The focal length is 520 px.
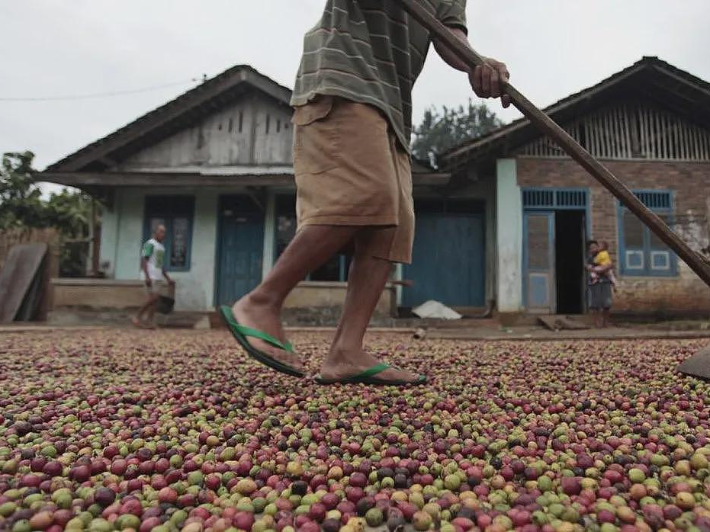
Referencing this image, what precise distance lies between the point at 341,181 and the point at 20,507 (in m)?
1.24

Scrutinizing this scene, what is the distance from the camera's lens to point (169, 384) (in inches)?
84.7

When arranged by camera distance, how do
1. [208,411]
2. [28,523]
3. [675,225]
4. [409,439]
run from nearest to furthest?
[28,523] → [409,439] → [208,411] → [675,225]

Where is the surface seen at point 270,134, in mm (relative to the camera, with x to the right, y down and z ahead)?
(-1646, -2554, 10163)

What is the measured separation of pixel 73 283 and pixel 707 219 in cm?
979

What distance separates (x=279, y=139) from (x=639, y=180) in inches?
258

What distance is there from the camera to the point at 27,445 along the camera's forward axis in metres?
1.29

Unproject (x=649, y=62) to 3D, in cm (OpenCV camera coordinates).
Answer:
(485, -336, 872)

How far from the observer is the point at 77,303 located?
8323mm

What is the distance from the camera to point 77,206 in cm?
1454

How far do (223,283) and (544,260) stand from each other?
5.89 m

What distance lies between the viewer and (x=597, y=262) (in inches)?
324

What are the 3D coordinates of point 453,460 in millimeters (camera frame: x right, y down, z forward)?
(226, 448, 1211)

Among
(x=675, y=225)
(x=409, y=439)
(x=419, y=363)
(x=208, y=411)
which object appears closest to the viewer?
(x=409, y=439)

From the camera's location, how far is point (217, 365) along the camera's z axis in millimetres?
2716

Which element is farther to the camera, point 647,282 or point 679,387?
point 647,282

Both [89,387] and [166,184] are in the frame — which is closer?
[89,387]

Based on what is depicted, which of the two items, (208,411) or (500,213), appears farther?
(500,213)

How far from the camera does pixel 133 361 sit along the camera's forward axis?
2954 millimetres

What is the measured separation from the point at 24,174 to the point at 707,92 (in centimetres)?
1470

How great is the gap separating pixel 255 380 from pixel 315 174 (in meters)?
0.93

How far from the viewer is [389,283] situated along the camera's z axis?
27.7 ft

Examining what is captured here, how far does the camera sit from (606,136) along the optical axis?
30.5ft
